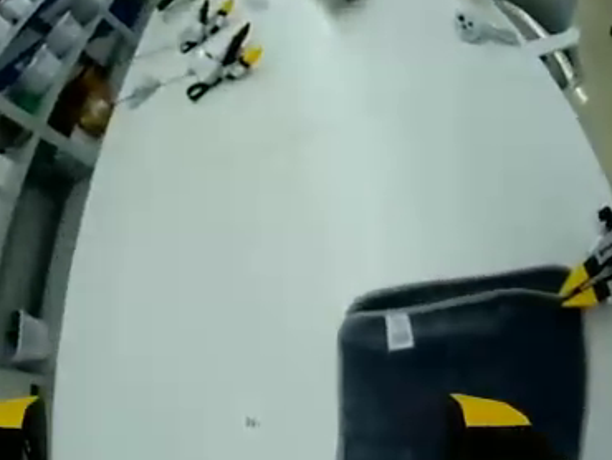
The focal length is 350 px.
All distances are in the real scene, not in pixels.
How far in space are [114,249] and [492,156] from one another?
2.604 feet

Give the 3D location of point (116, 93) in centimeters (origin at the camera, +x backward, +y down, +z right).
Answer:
(-243.5, -116.5, -150.5)

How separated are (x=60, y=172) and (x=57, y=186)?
0.588 feet

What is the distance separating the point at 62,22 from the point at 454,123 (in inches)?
121.83

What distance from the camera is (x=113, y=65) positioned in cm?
280.2

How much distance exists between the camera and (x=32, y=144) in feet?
5.321

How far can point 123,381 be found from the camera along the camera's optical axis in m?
0.574

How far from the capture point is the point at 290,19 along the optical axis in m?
0.815

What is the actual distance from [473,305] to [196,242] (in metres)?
0.486

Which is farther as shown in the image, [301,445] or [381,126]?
[381,126]

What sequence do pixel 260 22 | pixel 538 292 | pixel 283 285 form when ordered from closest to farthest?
pixel 538 292, pixel 283 285, pixel 260 22

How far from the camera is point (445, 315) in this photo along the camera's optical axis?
0.410 metres

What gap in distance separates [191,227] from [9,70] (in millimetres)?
2935

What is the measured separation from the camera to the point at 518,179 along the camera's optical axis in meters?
0.444

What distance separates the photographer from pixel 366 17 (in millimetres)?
702

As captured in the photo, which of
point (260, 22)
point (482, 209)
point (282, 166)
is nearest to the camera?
point (482, 209)

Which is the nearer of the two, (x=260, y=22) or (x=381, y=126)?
(x=381, y=126)

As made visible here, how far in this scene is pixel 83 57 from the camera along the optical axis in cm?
252.6

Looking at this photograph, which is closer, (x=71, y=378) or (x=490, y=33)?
(x=490, y=33)

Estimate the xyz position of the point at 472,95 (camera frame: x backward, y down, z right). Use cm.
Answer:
(-52.3, -22.8, 29.4)

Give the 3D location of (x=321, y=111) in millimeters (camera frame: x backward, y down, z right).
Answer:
(-639, -222, 35)

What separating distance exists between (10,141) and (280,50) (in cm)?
243.1

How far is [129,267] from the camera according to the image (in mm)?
688
